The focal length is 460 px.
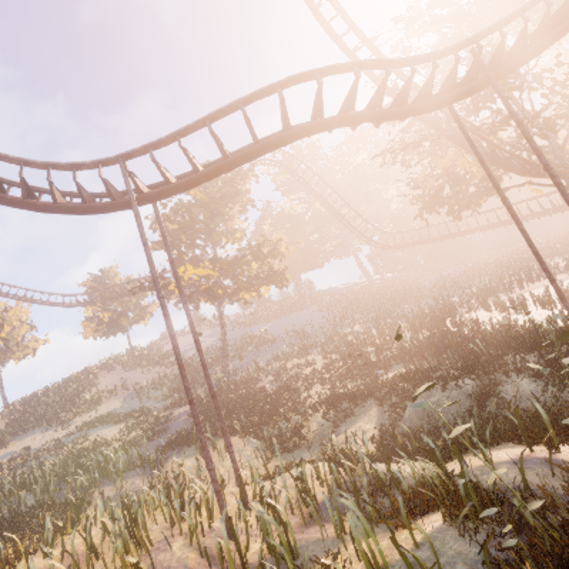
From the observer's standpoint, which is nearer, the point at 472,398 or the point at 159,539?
the point at 159,539

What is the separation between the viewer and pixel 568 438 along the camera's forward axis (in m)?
10.5

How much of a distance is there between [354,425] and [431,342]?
9.62m

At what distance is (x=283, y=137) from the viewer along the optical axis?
12.0m

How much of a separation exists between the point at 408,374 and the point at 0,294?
45797 millimetres

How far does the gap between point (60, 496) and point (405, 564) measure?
16.5 meters

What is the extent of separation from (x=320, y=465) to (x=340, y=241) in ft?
225

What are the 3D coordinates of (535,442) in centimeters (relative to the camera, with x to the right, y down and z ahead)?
(513, 323, 1073)

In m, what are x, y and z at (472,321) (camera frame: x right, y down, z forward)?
(9.16, 1.69, 24.58)

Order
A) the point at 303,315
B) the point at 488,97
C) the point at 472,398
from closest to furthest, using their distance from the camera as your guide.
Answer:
the point at 472,398 → the point at 488,97 → the point at 303,315

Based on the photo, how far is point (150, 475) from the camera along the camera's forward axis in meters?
18.7

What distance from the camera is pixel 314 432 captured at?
18.5 m

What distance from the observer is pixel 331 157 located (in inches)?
2704

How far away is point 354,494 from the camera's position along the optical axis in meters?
11.0

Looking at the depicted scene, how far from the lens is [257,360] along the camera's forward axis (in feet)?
131

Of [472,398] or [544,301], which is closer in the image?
[472,398]

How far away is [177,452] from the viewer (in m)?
20.4

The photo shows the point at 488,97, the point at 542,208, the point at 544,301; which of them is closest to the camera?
the point at 488,97

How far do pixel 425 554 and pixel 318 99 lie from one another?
979cm

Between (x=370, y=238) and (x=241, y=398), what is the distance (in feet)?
89.0

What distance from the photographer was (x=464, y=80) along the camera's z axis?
564 inches

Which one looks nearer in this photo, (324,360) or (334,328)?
(324,360)

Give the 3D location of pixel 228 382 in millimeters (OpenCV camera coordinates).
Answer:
(-4091, 6733, 32358)
